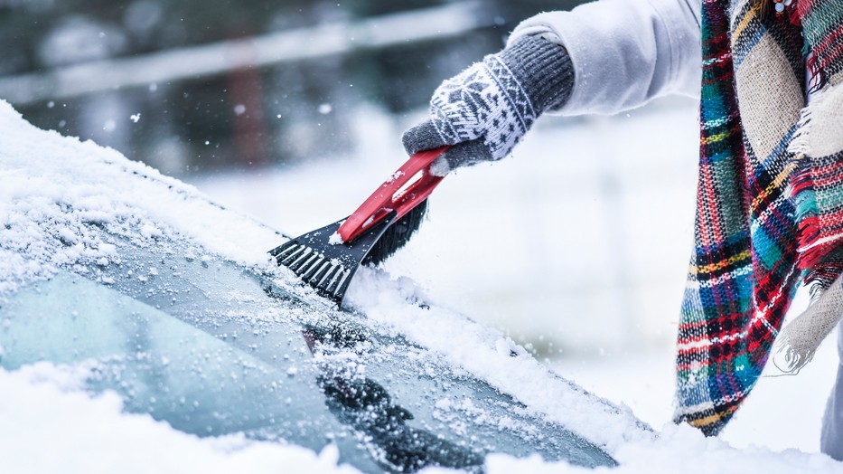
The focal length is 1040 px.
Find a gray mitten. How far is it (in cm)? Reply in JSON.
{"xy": [493, 103], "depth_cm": 97.0}
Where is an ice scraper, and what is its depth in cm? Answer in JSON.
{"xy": [363, 230], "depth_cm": 92.8}
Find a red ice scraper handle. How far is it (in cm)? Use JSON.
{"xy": [395, 194], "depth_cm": 94.7}
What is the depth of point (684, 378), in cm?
91.4
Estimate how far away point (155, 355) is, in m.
0.65
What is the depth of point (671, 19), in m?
1.00
